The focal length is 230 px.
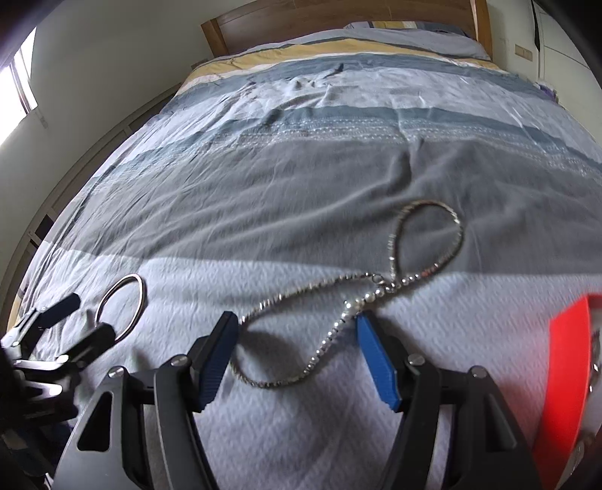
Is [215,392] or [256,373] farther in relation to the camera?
[256,373]

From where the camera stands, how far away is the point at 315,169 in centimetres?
18.8

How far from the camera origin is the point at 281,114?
0.291 m

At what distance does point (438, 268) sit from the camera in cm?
11.1

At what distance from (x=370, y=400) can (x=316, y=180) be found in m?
0.156

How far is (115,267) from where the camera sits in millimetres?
185

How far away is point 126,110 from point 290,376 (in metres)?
1.803

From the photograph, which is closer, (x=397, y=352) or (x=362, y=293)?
(x=397, y=352)

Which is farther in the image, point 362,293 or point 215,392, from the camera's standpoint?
point 362,293

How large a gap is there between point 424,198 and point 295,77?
1.833 ft

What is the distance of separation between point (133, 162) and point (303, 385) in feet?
1.794

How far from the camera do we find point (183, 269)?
15.5cm

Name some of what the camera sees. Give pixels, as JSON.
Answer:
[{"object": "chain", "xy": [350, 305]}]

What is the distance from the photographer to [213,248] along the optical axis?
0.525 ft

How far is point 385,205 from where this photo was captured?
0.146m

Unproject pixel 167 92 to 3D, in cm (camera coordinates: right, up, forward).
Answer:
(-104.2, 128.6, 129.3)

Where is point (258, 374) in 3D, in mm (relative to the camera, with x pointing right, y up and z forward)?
(-20, -60, 103)

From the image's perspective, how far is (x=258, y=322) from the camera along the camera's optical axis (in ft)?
0.394
